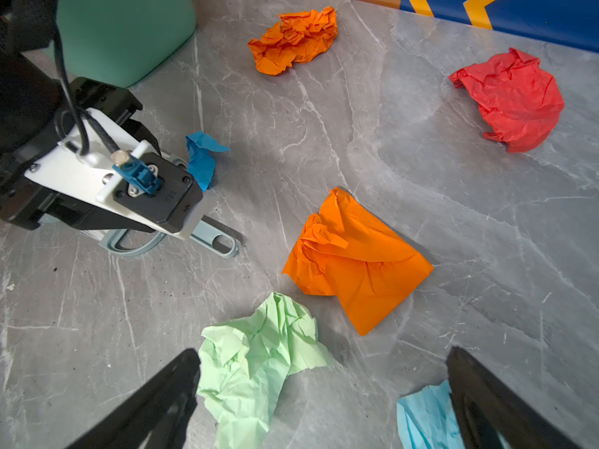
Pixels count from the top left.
<question>Wedging a spacer between the blue scrap at (202, 144) and the orange scrap at (300, 36), should it be placed just right or left of the orange scrap at (300, 36) in the image?</question>
<answer>left</answer>
<question>If a hook dragged the blue scrap at (202, 144) horizontally until it reached the nearer side edge of the picture, would it move right or left?</question>
<answer>left</answer>
<question>With y growing downward, would a filter keeping objects whose y is smaller than the y of the blue scrap at (202, 144) keep the orange scrap at (300, 36)?</question>
<answer>yes</answer>
<question>Which of the blue scrap at (202, 144) or the orange scrap at (300, 36) has the larger y coordinate if y increases upward in the image?</question>
<answer>the orange scrap</answer>
